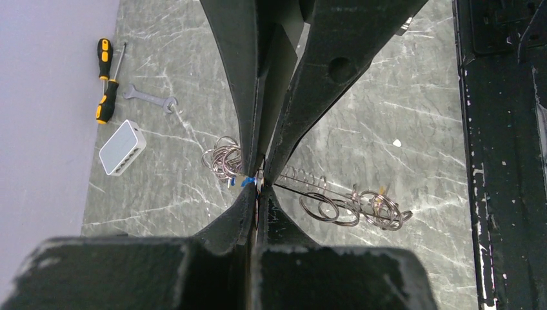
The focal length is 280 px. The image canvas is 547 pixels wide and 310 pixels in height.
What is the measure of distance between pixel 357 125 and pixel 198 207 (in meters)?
0.289

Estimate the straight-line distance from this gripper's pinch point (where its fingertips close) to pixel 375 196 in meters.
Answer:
0.249

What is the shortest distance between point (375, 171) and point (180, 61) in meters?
0.431

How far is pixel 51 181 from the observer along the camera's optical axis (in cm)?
55.9

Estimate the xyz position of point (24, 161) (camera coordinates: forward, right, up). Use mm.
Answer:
(520, -470, -9)

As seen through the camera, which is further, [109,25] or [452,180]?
[109,25]

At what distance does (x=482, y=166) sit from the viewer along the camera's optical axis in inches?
12.23

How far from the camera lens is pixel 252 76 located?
0.091 metres

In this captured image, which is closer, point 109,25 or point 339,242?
point 339,242

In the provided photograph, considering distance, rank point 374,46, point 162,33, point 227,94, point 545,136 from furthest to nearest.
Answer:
point 162,33, point 227,94, point 545,136, point 374,46

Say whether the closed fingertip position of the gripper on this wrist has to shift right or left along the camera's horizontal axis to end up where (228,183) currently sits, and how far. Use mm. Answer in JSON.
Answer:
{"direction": "left", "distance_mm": 65}

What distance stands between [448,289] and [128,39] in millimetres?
768

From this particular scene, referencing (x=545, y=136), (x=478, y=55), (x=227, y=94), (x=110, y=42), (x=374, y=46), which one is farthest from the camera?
(x=110, y=42)

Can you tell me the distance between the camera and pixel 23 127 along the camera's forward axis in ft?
1.713

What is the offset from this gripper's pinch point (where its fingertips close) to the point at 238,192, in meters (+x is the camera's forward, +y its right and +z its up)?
(0.295, -0.048, -0.039)

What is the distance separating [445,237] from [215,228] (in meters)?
0.321

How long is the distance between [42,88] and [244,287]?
69.3 cm

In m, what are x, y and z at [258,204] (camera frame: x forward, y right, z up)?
(0.112, -0.006, -0.019)

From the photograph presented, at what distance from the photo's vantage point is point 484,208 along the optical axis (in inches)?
11.93

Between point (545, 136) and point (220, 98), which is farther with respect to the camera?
point (220, 98)

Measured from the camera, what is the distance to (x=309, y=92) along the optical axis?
87mm

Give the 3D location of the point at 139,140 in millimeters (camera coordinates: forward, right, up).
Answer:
(547, -262, 32)

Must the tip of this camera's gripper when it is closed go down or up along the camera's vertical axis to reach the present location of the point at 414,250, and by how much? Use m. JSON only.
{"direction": "down", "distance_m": 0.092}

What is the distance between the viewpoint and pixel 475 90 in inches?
12.84

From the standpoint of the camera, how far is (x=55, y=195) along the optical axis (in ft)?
1.854

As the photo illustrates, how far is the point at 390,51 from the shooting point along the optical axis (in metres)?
0.381
